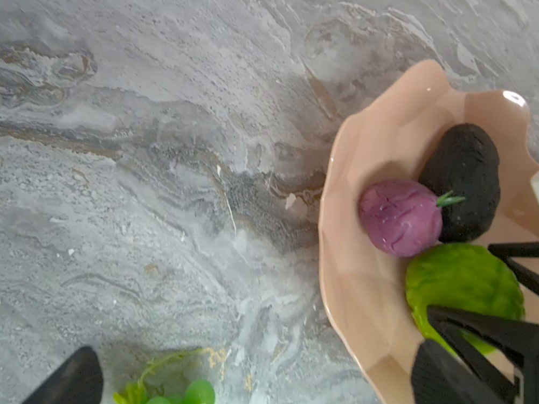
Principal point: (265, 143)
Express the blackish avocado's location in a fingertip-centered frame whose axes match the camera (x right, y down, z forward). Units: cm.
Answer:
[16.5, -4.4, 19.4]
